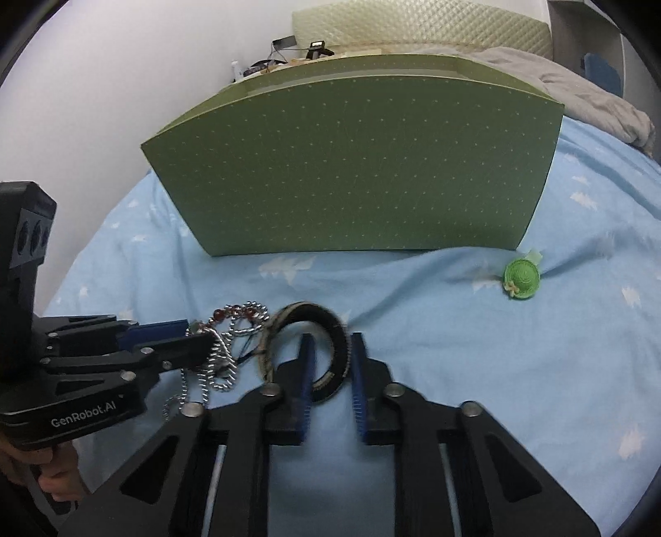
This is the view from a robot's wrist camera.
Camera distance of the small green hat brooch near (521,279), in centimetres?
11.3 cm
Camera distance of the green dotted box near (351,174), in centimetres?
12.0 cm
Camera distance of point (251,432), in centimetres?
5.7 cm
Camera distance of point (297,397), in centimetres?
7.6 cm
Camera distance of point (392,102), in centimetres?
8.8 cm
